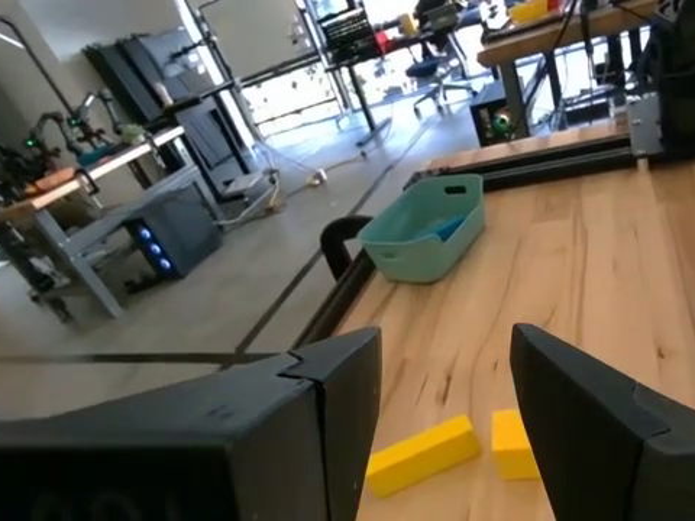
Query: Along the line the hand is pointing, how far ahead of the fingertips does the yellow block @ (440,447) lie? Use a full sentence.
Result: Measured along the approach axis, the fingertips are short of the yellow block @ (440,447) by 14.6cm.
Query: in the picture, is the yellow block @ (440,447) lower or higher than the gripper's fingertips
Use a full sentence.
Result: In the picture, the yellow block @ (440,447) appears lower than the gripper's fingertips.
